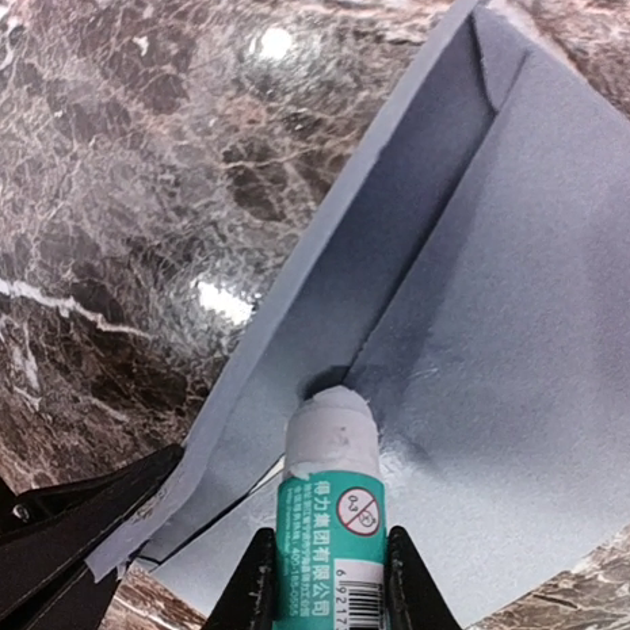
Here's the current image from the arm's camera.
How wide is the white cap at x=331, y=431 where the fingers would close on it? Answer in inches. Tell me briefly.
The white cap at x=331, y=431: about 0.8 inches.
Tell me the distance from the viewpoint to the glue stick. Answer in inches. Tell me briefly.
3.1 inches.
